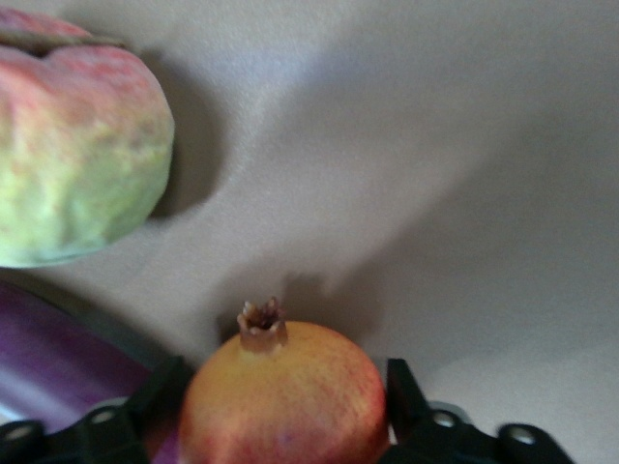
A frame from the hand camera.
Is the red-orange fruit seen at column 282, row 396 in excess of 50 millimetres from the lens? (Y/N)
Y
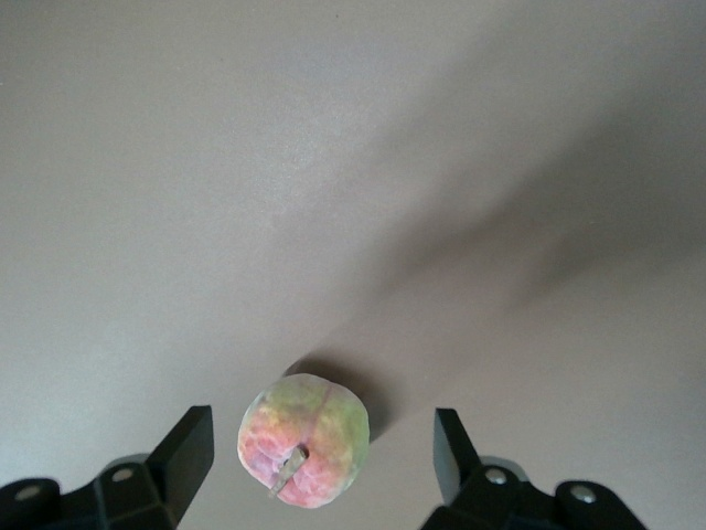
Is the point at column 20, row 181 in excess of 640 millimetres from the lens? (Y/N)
N
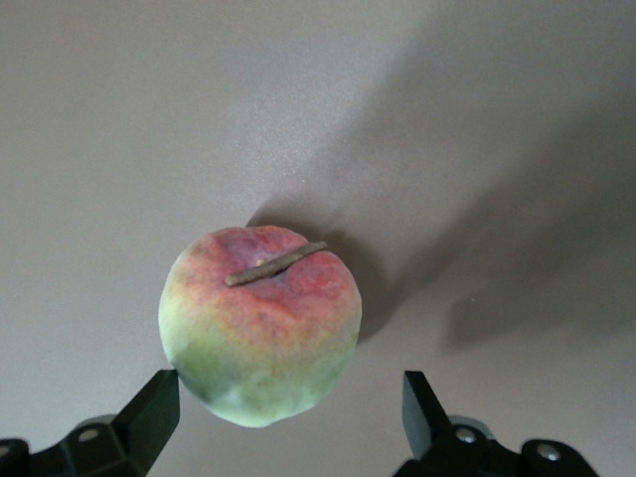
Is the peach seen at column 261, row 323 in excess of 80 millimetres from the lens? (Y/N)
Y
